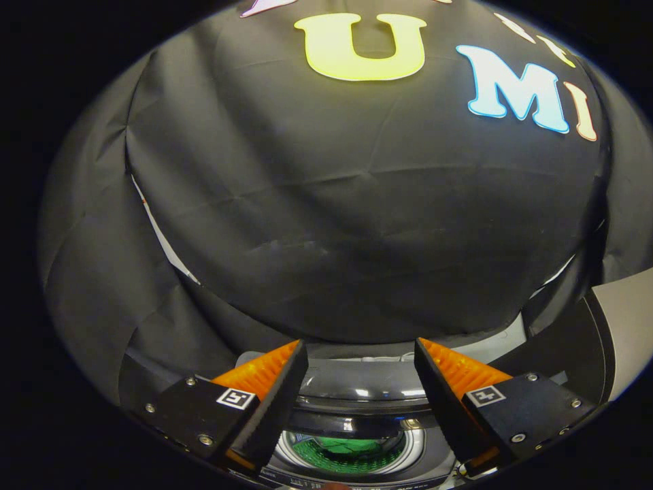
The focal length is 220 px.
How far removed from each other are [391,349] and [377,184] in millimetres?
841

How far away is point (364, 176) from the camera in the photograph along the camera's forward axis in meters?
0.509

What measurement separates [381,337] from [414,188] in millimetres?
754

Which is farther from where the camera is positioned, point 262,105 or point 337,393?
point 262,105

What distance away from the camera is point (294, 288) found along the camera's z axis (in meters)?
0.705

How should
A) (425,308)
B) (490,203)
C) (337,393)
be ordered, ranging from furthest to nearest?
(425,308), (490,203), (337,393)

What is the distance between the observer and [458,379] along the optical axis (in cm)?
7.5

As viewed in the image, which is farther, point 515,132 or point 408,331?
point 408,331

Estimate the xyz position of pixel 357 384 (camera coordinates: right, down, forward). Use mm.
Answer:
(36, 234, 265)

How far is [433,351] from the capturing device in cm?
11.3

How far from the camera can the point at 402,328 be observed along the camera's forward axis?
0.860 metres

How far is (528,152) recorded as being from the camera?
1.227 feet

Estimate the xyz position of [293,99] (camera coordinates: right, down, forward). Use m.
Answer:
(-0.092, -0.373, 0.394)

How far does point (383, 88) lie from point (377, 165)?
0.228 m

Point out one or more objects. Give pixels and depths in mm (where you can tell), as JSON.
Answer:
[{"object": "lid", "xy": [365, 381], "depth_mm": 266}, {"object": "washing machine", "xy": [358, 408]}, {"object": "black cloth wall", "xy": [358, 224], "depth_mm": 585}, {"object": "pale grey panel", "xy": [634, 319]}]

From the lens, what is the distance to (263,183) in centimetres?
51.0

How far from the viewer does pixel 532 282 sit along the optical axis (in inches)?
25.30

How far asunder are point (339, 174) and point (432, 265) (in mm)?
428
